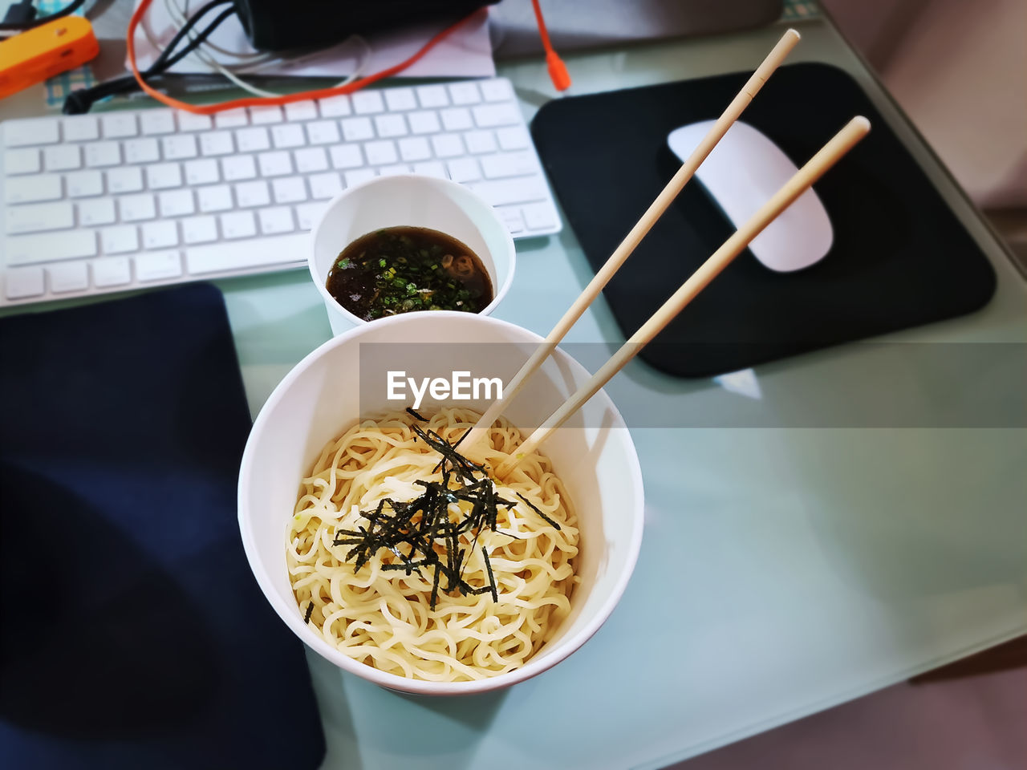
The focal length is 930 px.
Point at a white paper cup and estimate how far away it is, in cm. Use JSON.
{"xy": [337, 409], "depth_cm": 37.3}
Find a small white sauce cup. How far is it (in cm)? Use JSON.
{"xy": [410, 212], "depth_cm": 41.0}
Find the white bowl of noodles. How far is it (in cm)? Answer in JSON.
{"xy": [383, 459], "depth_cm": 37.8}
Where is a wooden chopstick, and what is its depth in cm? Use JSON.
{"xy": [634, 235], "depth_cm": 30.9}
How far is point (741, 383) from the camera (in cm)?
47.7
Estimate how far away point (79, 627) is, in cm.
38.1
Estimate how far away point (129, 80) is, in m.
0.493
